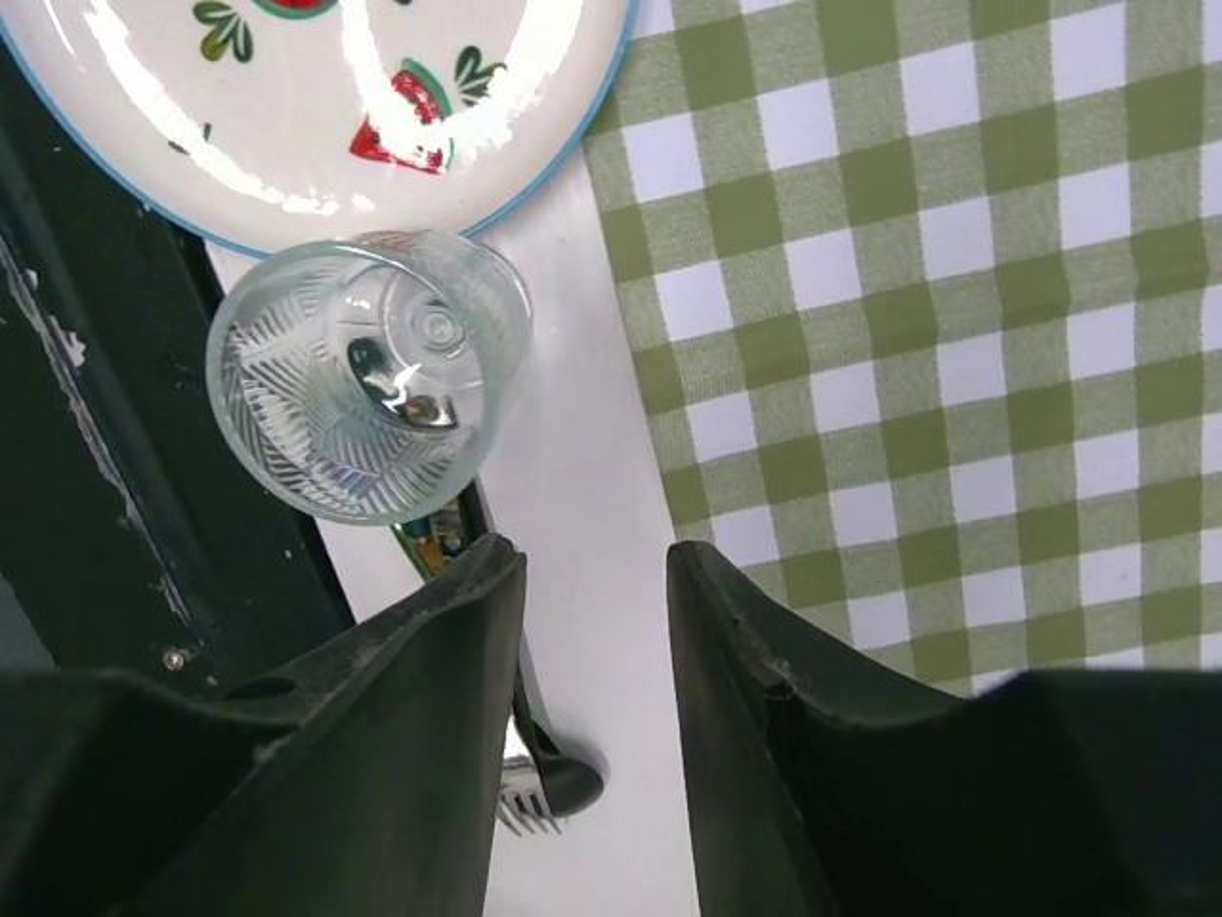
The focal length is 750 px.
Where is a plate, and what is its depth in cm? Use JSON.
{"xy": [270, 123], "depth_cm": 25.0}
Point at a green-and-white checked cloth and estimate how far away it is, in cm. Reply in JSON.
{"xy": [913, 230], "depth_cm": 26.3}
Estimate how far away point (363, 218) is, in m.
0.256
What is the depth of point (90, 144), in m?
0.239
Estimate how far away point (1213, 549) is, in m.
0.299
